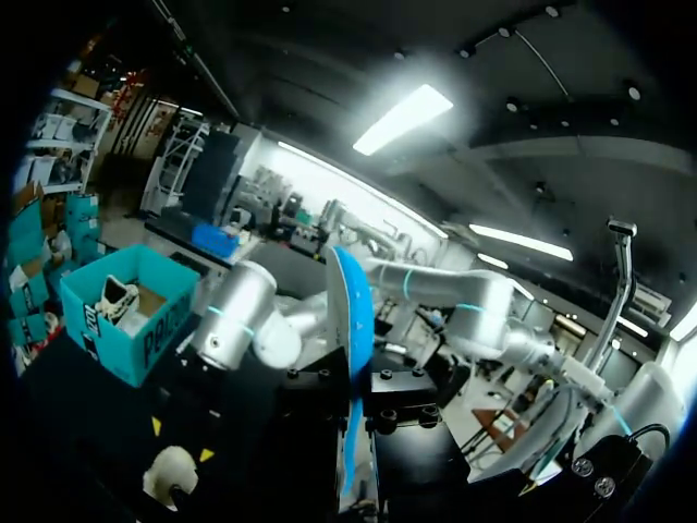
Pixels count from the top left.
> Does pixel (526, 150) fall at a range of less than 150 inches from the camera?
Yep
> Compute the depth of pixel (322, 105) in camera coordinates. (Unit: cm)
Around 339.0 centimetres
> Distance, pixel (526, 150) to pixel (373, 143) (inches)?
Around 76.5 inches
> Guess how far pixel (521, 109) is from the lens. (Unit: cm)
Around 146.5 centimetres
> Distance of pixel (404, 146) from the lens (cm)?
Around 385.5 centimetres
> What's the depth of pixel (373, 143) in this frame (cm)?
Around 273.1 centimetres
